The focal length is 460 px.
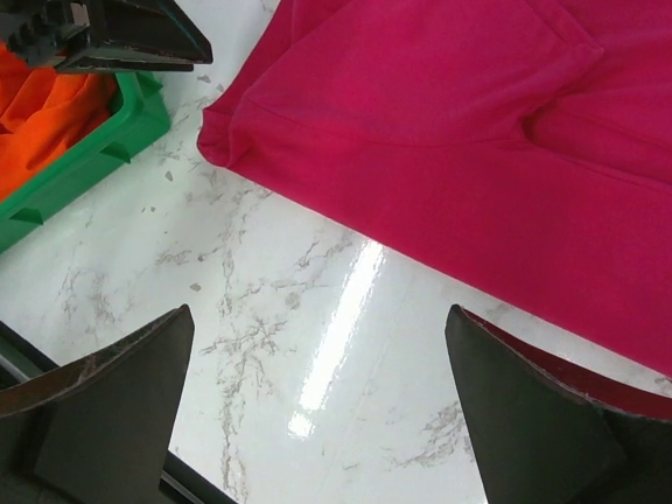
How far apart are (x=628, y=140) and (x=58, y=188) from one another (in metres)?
0.449

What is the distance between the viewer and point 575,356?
0.283 metres

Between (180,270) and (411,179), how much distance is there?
0.705 feet

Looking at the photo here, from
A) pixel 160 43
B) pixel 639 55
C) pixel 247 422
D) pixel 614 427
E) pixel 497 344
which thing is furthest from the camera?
pixel 247 422

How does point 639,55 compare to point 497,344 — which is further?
point 639,55

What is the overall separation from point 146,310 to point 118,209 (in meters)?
0.102

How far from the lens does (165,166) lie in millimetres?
410

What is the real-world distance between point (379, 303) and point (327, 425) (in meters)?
0.099

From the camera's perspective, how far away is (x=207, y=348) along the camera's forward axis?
0.380 m

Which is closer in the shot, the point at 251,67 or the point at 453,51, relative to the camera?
the point at 453,51

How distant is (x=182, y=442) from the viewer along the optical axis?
38.2 cm

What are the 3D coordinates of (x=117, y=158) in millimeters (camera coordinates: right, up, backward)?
(-193, 83, -395)

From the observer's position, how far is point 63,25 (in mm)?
201

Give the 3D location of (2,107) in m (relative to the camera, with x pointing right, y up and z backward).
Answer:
(-0.313, 0.136, -0.417)

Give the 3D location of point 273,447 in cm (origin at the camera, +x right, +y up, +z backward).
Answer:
(-4.9, -15.2, -35.1)

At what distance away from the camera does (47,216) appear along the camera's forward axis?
45.4cm

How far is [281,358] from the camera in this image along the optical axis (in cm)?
35.4

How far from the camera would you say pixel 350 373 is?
33.4 cm

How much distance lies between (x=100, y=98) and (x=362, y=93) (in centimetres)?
24.7

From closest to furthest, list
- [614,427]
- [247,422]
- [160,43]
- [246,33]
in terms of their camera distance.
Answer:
1. [614,427]
2. [160,43]
3. [247,422]
4. [246,33]

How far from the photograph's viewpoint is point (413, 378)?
1.041ft

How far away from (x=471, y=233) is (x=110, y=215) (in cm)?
33.2

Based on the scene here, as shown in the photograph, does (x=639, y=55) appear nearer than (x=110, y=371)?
No
